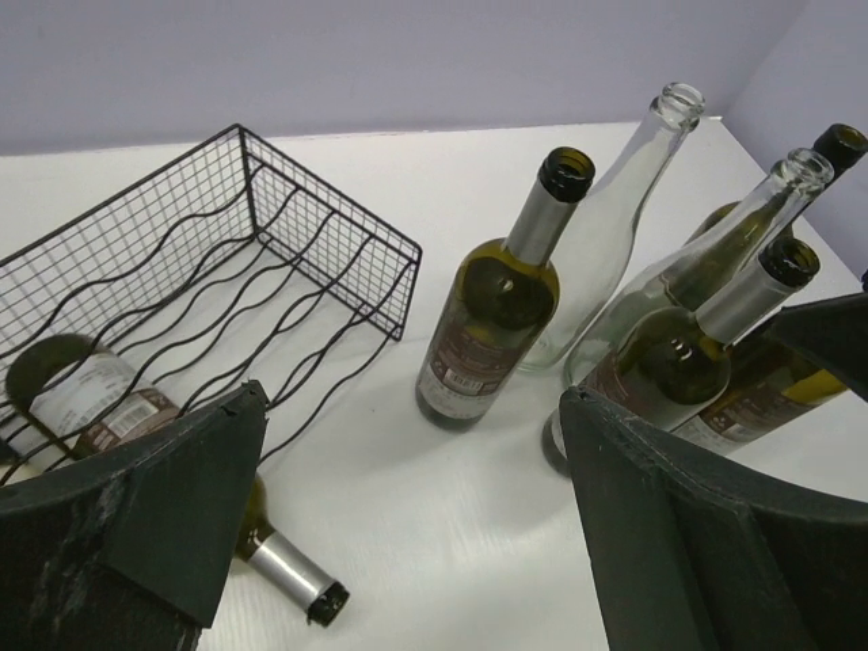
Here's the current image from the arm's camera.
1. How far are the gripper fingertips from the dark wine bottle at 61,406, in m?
Approx. 0.333 metres.
